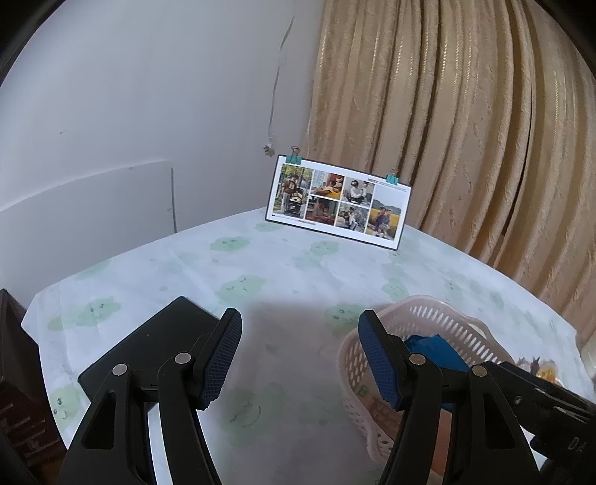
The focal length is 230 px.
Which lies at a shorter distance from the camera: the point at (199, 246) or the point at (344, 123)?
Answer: The point at (199, 246)
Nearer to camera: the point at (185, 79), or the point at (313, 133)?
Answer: The point at (185, 79)
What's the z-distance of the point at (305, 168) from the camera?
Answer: About 44.6 centimetres
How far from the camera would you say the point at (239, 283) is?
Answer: About 29.0 centimetres
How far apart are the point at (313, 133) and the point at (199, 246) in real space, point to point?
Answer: About 97.3 centimetres
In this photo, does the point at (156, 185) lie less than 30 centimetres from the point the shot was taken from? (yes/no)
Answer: No
